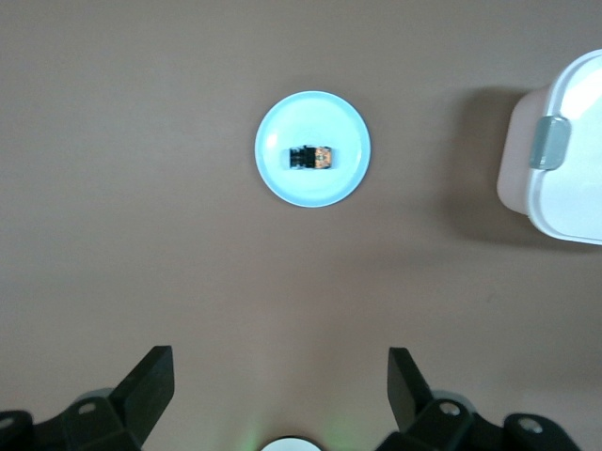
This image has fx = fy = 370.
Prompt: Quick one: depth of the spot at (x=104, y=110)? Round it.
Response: Roughly 60 cm from the viewpoint.

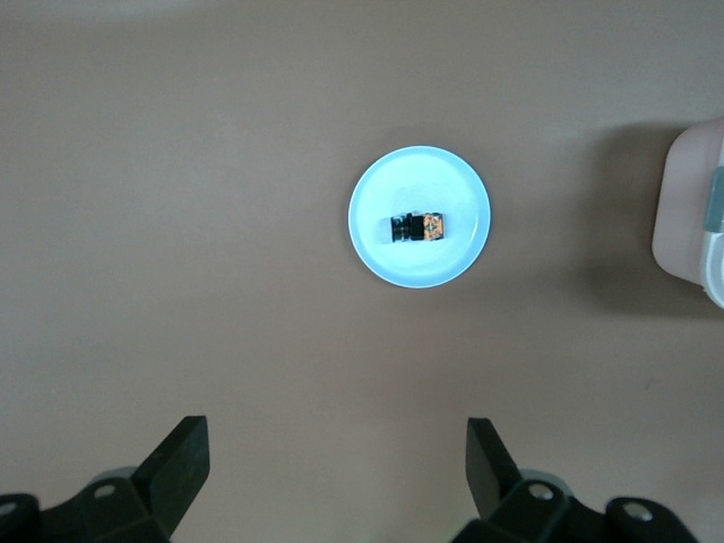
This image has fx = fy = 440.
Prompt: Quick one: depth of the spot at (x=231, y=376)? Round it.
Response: Roughly 65 cm from the viewpoint.

